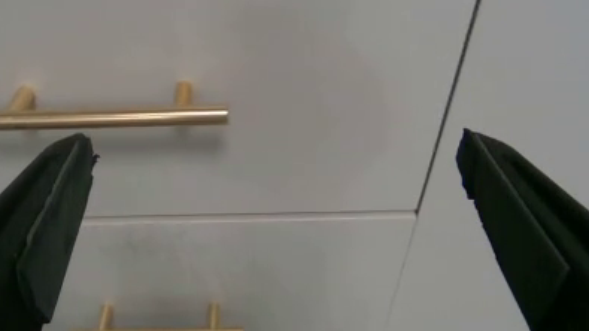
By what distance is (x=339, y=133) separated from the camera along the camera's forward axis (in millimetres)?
299

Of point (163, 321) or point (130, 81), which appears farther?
point (163, 321)

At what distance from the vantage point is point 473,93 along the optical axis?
0.286 metres

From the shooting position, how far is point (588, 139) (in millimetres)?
316

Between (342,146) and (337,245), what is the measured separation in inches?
3.80

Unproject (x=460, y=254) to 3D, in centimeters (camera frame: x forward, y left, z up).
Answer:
(38.7, -12.4, -6.7)

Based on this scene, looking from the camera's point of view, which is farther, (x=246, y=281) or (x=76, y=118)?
(x=246, y=281)

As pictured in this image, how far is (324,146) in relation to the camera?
306 millimetres

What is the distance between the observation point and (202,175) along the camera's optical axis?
0.312m

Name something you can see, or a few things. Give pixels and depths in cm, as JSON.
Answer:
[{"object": "horizontal gold handle", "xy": [91, 118], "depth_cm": 24.2}]

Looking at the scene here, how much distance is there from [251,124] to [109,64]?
3.43 inches

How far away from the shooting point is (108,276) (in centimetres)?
38.1

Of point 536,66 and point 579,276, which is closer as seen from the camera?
point 579,276

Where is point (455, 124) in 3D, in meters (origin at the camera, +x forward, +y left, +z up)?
(0.300, -0.094, 0.024)

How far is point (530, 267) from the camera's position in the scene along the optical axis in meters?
0.100

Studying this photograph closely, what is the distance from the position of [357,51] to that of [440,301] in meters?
0.264

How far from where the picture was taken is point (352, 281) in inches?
16.02

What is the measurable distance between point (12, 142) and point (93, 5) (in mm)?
111
